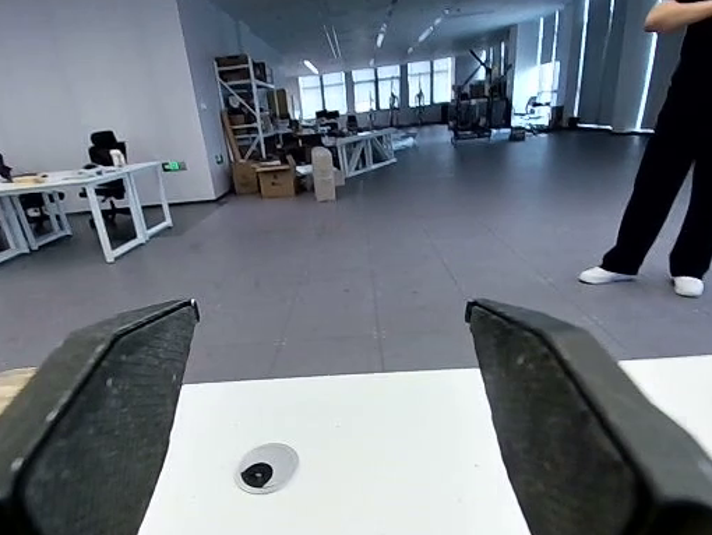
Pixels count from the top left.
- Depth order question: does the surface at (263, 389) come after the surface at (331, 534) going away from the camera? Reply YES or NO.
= YES
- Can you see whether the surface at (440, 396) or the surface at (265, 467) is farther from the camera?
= surface at (440, 396)
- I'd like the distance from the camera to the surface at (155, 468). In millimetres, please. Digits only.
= 78
